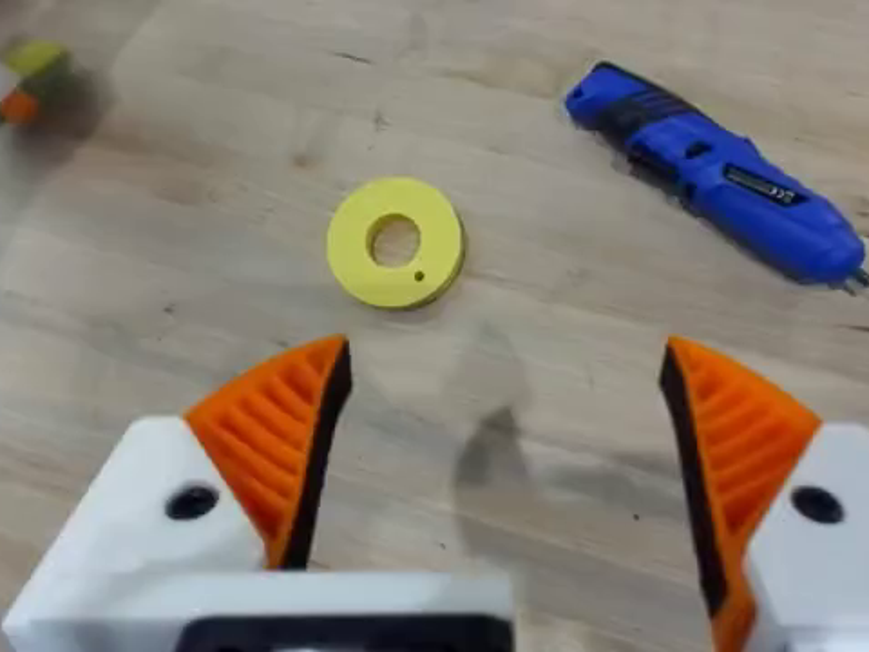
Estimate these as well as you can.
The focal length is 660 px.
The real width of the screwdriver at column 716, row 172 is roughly 50 millimetres.
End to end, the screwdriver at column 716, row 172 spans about 227 millimetres.
